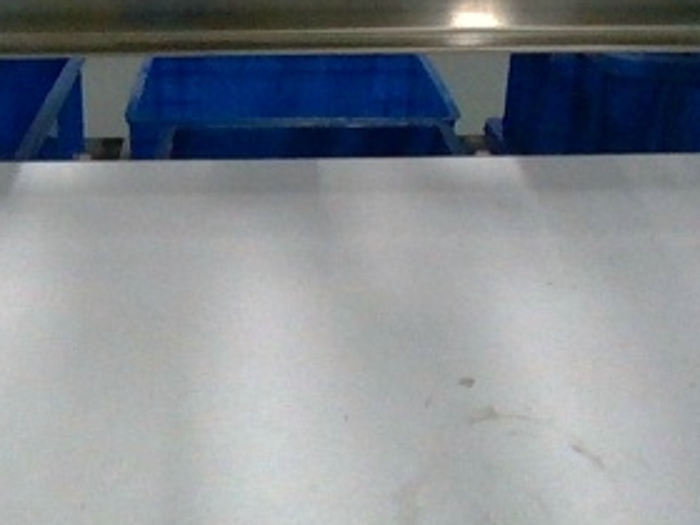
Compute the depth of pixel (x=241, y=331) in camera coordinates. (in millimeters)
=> 434 mm
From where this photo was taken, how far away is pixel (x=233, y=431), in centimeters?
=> 38.7 cm
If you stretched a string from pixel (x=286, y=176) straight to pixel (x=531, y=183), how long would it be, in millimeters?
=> 128 mm
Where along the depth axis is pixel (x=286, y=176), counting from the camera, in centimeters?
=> 53.6 cm
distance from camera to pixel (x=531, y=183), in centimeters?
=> 54.1 cm
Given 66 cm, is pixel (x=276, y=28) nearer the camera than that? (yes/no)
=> yes
